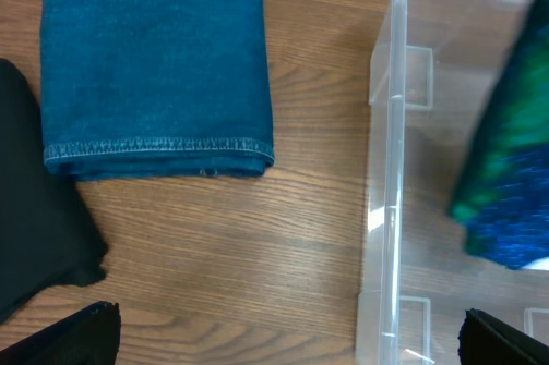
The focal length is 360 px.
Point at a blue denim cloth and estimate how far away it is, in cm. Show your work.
Position in the image: (157, 108)
Endpoints: (43, 90), (269, 90)
Size in pixels = 269 − 43 = 226 px
Physical size ≈ 20.5 cm
Distance from the camera = focal length × physical size ÷ size in pixels = 360 × 20.5 ÷ 226 = 32.7 cm
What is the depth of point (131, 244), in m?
0.35
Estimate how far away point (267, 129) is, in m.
0.34
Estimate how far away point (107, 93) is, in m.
0.32
